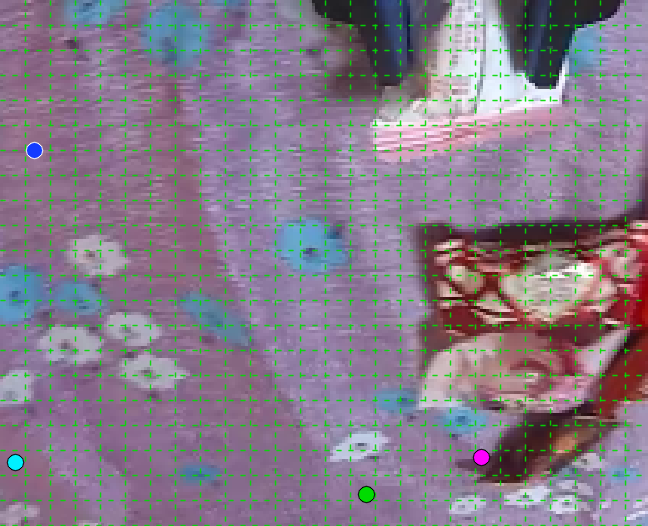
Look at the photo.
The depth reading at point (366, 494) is 28.9 centimeters.
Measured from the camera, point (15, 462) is 25.9 centimeters away.
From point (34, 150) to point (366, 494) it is 22.8 centimeters.
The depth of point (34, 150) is 15.2 centimeters.
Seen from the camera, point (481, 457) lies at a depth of 26.5 centimeters.
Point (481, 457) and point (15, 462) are 23.7 centimeters apart.
